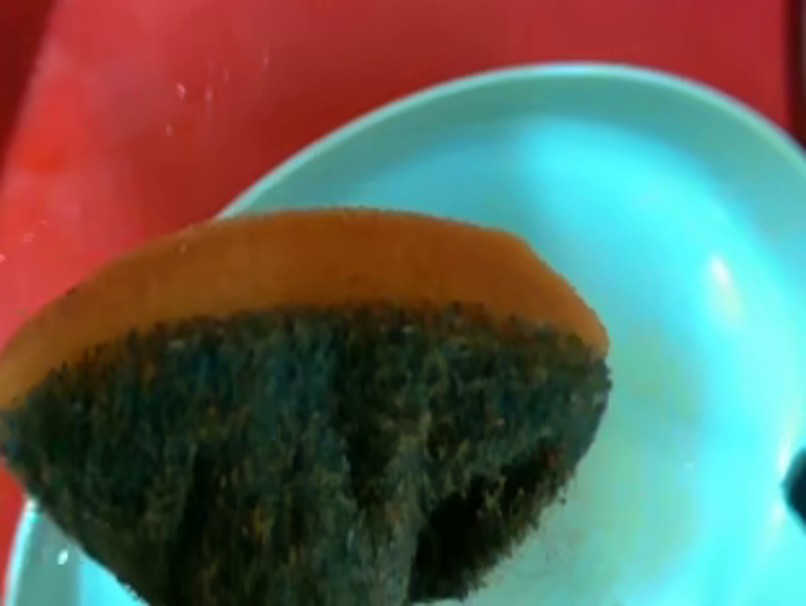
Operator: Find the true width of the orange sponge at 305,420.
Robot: 4 cm.
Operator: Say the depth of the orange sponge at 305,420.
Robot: 6 cm.
